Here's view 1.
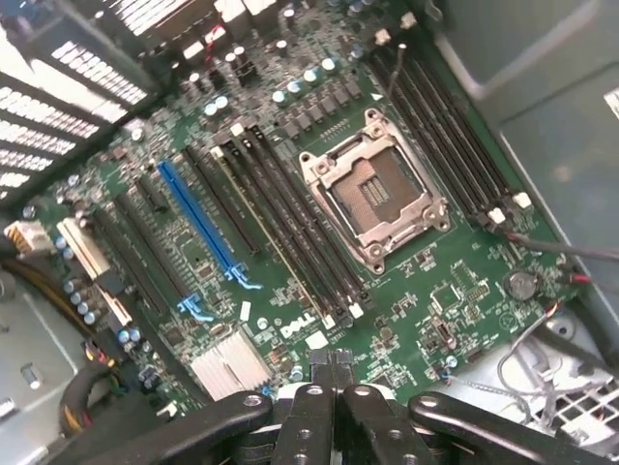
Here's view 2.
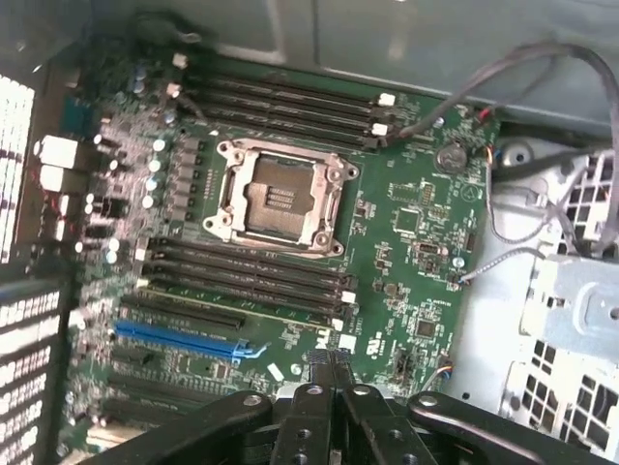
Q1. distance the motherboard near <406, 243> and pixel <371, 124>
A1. 8.7 cm

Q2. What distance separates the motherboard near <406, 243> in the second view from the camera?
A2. 27.5 cm

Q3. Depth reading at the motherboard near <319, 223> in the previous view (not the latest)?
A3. 27.1 cm

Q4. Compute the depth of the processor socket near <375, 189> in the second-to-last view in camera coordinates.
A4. 27.2 cm

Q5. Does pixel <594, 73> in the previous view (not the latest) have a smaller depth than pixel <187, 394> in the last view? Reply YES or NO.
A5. YES

